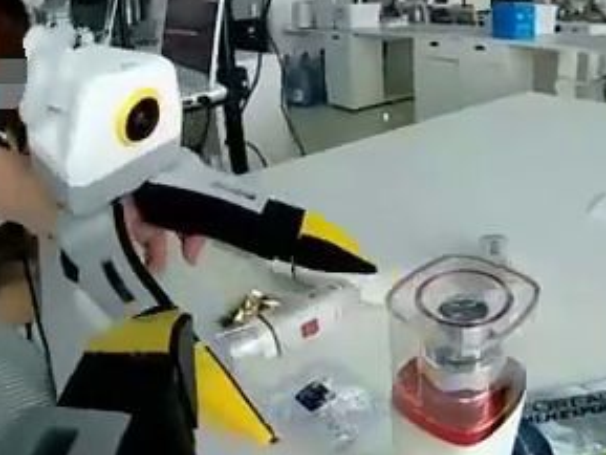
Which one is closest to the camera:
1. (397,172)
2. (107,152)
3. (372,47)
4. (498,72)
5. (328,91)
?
(107,152)

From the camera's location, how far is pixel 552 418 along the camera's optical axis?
23.0 centimetres

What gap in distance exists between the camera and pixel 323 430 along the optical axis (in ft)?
0.87

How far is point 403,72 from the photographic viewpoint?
366.0 cm

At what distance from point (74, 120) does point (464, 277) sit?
16.2cm

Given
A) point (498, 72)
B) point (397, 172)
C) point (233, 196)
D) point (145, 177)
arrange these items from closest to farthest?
point (145, 177), point (233, 196), point (397, 172), point (498, 72)

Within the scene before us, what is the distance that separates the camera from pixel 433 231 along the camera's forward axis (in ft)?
1.56

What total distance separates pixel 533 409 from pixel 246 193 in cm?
22.1

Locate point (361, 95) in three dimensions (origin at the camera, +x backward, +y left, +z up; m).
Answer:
(-3.691, -0.496, 1.143)

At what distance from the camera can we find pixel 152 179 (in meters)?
0.23

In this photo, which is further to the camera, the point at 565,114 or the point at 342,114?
the point at 342,114

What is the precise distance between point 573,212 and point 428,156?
0.28 m

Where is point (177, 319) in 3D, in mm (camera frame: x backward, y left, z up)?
(-110, 33, -25)

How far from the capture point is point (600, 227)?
0.41 m

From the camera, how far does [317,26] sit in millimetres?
3747

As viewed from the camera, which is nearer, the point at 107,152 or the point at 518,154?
the point at 107,152

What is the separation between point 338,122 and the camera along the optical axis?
3554 mm

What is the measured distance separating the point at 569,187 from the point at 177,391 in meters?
0.58

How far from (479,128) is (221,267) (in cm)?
57.5

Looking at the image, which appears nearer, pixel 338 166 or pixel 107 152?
pixel 107 152

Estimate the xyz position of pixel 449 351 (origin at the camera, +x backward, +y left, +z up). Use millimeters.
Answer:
(-120, -40, -37)

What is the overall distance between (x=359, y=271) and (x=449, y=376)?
125mm

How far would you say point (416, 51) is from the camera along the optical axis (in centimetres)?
296.6
